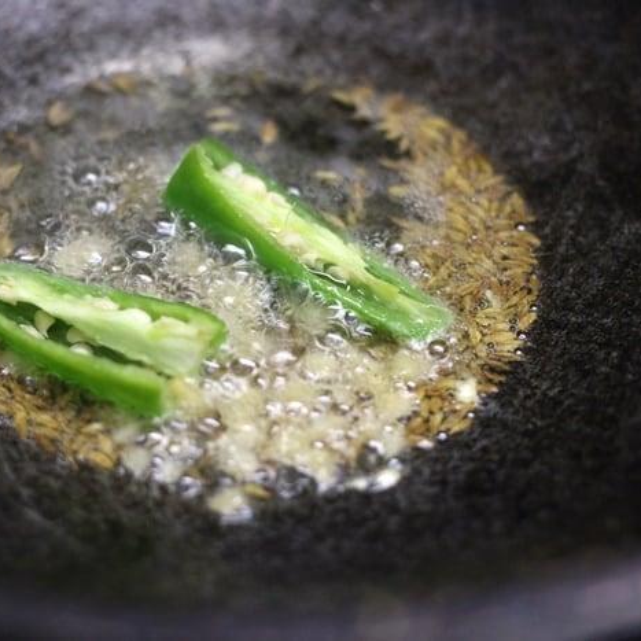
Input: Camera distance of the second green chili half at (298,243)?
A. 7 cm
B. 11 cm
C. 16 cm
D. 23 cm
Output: D
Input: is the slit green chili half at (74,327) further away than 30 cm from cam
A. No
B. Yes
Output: A
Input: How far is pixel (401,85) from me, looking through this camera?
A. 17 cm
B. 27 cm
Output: B
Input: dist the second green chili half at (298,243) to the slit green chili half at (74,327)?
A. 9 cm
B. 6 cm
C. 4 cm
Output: C
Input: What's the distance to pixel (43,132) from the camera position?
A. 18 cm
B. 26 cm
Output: B
